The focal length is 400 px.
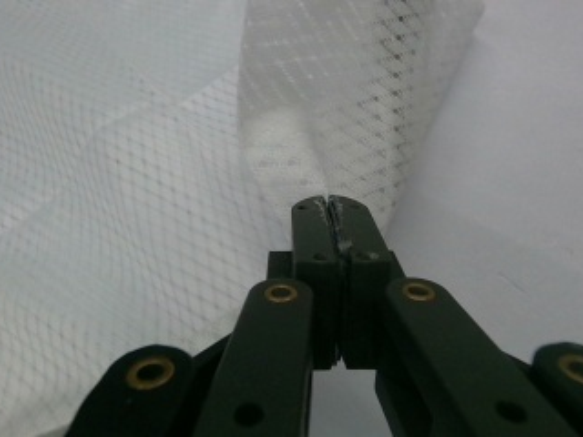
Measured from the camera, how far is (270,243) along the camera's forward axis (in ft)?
0.498

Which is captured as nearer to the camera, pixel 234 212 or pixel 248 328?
pixel 248 328

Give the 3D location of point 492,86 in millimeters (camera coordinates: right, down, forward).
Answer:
(95, -62, 183)

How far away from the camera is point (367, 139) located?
13.9 cm

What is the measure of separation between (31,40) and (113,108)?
4.76 inches

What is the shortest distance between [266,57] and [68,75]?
0.174m

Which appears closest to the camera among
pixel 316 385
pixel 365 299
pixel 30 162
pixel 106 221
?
pixel 365 299

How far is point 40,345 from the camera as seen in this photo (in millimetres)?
154

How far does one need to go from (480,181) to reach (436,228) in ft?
0.095

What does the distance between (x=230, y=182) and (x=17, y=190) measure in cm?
12.8

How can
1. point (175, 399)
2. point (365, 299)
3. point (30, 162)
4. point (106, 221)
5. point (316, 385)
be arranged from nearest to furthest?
point (175, 399) < point (365, 299) < point (316, 385) < point (106, 221) < point (30, 162)

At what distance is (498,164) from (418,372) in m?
0.134

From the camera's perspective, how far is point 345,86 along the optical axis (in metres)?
0.138

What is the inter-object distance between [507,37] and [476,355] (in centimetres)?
19.4

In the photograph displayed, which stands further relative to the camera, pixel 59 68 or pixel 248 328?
pixel 59 68

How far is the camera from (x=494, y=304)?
0.141m

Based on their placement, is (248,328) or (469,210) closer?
(248,328)

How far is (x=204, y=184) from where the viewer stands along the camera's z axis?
0.177 metres

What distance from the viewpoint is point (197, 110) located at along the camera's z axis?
0.203m

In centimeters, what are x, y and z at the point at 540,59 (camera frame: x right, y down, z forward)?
(11.8, -7.6, 18.4)

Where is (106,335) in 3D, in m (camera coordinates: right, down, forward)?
(-0.071, 0.046, 0.154)

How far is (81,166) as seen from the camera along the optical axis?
8.05 inches

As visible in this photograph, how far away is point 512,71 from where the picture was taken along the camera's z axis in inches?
7.25
